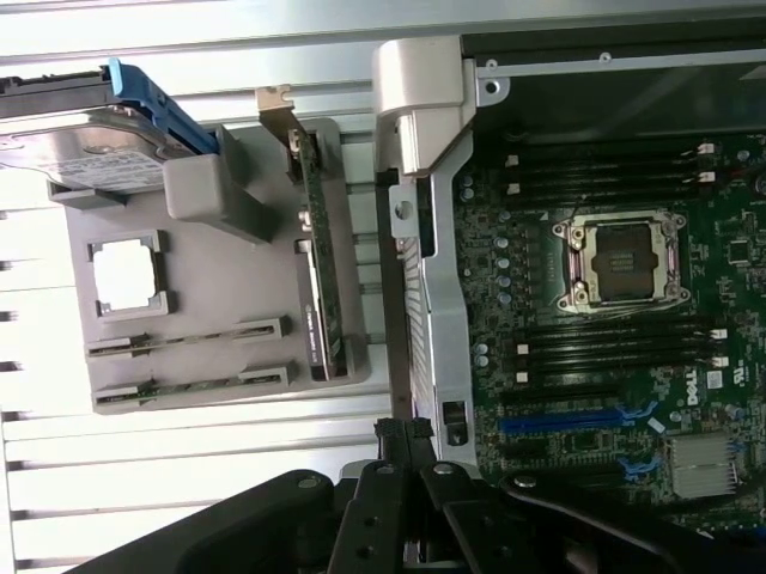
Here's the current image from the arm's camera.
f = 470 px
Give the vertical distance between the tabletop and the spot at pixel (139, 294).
2.2 cm
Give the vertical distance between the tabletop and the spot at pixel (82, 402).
0.0 cm
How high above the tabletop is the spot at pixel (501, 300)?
2.6 cm
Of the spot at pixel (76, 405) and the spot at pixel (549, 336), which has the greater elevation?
the spot at pixel (549, 336)
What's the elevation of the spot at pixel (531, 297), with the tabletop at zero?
2.0 cm
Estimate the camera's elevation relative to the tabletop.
37.3 cm
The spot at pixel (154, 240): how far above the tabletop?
2.1 cm
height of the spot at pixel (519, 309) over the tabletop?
2.0 cm
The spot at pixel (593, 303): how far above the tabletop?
2.2 cm
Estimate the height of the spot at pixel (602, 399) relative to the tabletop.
1.9 cm
